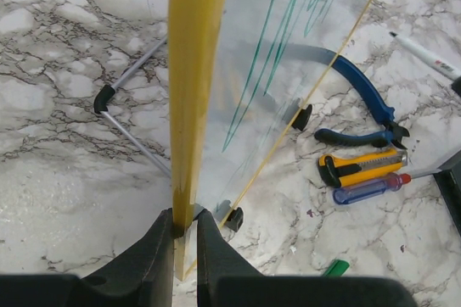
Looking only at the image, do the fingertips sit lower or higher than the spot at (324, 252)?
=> In the image, the fingertips appear higher than the spot at (324, 252).
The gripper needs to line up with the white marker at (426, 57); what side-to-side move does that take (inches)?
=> 7.8 in right.
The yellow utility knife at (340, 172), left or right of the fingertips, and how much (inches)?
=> Approximately 6.3 in right.
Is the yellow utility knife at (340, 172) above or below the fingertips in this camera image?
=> In the camera image, the yellow utility knife at (340, 172) is above the fingertips.
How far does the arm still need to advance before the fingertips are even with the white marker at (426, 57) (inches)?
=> About 6.9 in along the axis.
